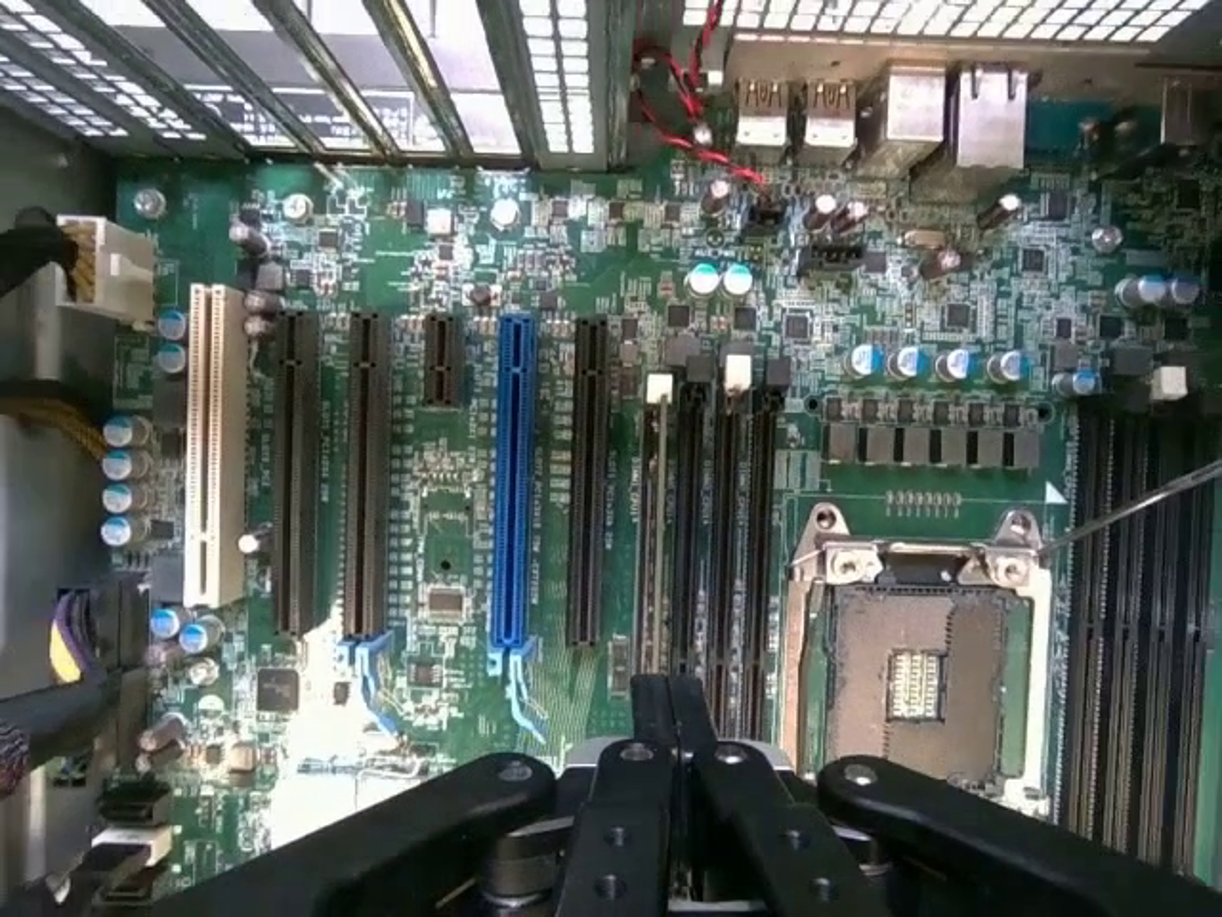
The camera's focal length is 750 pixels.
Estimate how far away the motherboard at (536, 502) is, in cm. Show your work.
Real span ≈ 27.2 cm
Edges: (107, 527), (1075, 472)
Apparent span = √((1075 − 107)² + (527 − 472)²) = 970 px
Depth = focal length × real span / apparent span = 750 × 27.2 / 970 = 21.0 cm
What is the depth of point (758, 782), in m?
0.102
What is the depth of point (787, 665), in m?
0.214
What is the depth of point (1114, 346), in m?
0.213
